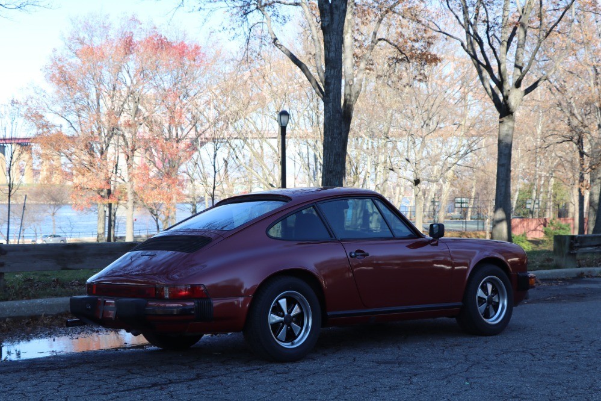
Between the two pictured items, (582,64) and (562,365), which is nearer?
(562,365)

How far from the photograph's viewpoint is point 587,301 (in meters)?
9.47

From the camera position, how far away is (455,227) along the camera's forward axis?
5306cm

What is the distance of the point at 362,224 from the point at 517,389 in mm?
2205

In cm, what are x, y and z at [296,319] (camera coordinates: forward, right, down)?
(544, -4, 100)

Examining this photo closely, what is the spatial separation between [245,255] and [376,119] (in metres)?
24.8

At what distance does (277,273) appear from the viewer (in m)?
5.34

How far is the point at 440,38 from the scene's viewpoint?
1139 inches

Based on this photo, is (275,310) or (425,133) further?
(425,133)

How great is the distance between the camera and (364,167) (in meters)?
32.6

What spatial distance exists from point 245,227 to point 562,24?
80.2 ft

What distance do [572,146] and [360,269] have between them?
41923 mm

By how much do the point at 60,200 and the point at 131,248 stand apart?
57.7m

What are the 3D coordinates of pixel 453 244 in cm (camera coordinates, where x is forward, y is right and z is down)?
(661, 157, 45)

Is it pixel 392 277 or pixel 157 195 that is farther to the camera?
pixel 157 195

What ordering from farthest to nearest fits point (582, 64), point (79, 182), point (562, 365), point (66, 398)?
point (79, 182)
point (582, 64)
point (562, 365)
point (66, 398)

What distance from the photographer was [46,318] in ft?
25.2

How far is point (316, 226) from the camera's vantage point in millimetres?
5867

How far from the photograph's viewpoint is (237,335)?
7.01 meters

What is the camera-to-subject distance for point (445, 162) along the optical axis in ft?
106

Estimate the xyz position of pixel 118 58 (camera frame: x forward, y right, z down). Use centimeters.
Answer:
(3155, -890, -694)

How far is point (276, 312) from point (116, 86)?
95.1 feet

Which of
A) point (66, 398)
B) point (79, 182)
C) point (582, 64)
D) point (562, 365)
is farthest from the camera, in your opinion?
point (79, 182)
